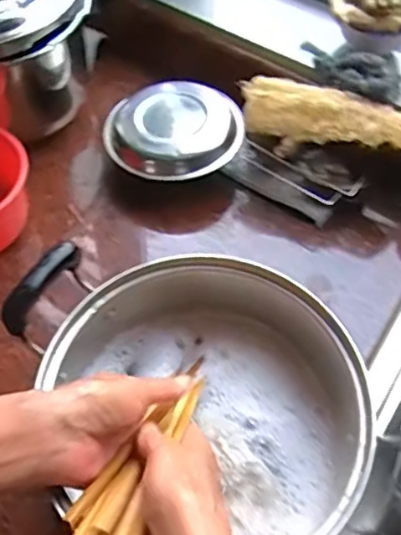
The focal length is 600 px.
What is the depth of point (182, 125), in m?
0.652
